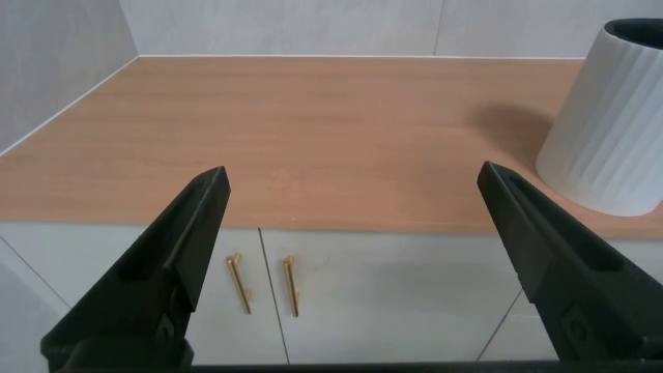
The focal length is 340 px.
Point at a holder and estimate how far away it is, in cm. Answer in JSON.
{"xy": [611, 124], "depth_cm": 39.3}
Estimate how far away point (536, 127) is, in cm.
62.4
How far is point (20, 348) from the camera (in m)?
0.607
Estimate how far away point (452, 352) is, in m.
0.740
